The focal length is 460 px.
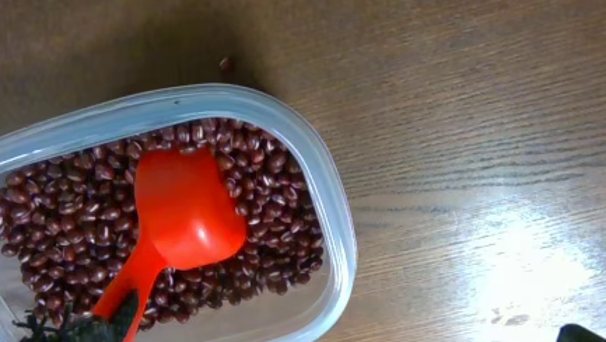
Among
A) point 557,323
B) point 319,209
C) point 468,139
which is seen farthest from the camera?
point 557,323

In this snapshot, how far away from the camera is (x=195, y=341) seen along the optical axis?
0.693 ft

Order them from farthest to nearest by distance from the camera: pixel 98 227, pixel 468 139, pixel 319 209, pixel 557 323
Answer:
pixel 557 323
pixel 468 139
pixel 98 227
pixel 319 209

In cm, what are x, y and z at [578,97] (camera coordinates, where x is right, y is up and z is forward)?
(14.2, 3.8, 22.3)

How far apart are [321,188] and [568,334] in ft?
0.32

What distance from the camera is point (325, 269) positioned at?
0.21 metres

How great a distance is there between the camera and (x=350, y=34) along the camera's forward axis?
218 mm

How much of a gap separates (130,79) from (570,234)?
10.02 inches

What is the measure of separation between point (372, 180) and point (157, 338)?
0.13 m

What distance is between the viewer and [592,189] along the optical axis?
0.24 m

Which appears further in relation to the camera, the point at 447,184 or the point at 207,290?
the point at 447,184

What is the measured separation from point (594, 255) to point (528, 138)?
89mm

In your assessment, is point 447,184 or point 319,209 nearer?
point 319,209

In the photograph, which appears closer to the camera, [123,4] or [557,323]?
[123,4]

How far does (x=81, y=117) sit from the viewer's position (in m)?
0.17

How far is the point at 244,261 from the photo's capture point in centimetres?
21.5

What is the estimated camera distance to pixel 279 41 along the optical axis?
0.22 metres

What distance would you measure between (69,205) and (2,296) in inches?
1.85

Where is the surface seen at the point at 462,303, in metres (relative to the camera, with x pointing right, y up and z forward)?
(0.099, -0.082, 0.272)

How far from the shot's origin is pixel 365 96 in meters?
0.23

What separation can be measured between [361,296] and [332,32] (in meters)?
0.15

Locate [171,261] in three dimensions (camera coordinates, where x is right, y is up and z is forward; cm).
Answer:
(-5.4, -3.7, 19.2)

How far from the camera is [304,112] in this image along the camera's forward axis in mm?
234
